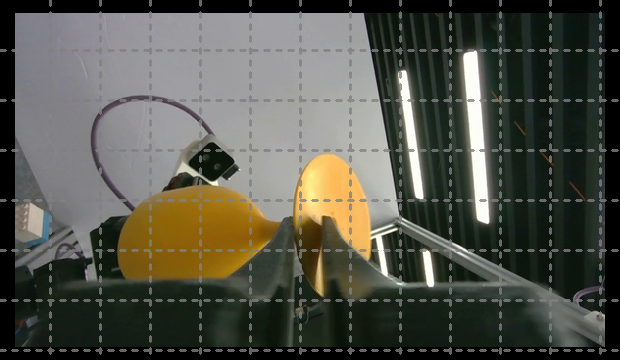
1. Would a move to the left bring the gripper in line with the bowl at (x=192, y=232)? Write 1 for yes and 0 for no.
1
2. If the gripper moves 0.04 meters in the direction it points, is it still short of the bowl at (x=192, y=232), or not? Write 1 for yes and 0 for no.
0
